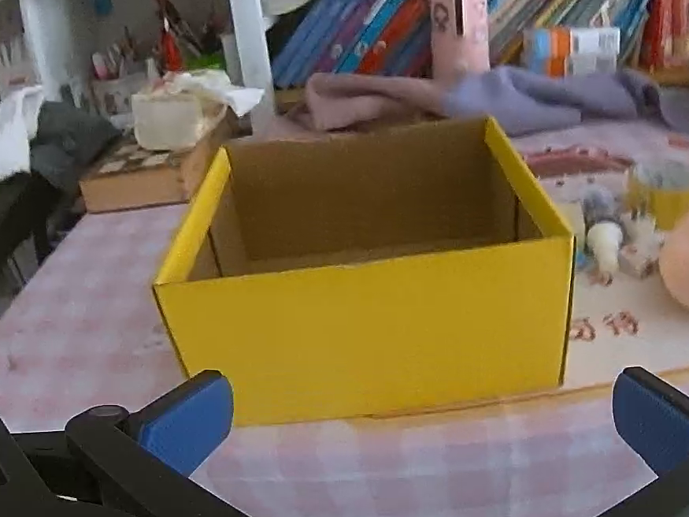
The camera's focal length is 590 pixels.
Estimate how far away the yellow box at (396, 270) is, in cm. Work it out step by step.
Actual span ≈ 23.2 cm
Opposite edges: (155, 298), (571, 251)
Span in the image = √((571 - 155)² + (298 - 251)²) = 419 px
Depth = focal length · actual span / span in the image = 590 · 23.2 / 419 = 32.7 cm
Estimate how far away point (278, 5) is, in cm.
78.5
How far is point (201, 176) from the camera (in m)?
0.70
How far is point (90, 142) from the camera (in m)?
0.77
